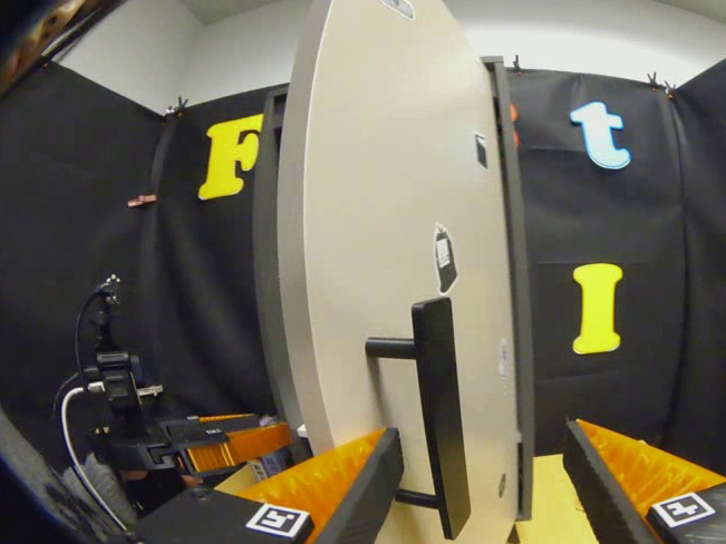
**Question:** Tell me the distance from the viewpoint to the spot at [481, 39].
**Answer:** about 95.7 cm

**Question:** Tell me the distance from the viewpoint to the spot at [644, 425].
**Answer:** about 80.8 cm

**Question:** Tell me the distance from the viewpoint to the spot at [725, 293].
**Answer:** about 60.9 cm

**Question:** Tell me the distance from the viewpoint to the spot at [646, 231].
**Answer:** about 81.5 cm

**Question:** Tell me the distance from the viewpoint to the spot at [206, 377].
**Answer:** about 103.0 cm

**Question:** Tell me the distance from the viewpoint to the spot at [613, 379].
**Answer:** about 84.6 cm

**Question:** How far away from the viewer does the spot at [654, 143] sit?
**Answer:** about 79.4 cm

**Question:** From the spot at [481, 39], how far is the spot at [646, 231]?
**Answer:** about 94.2 cm

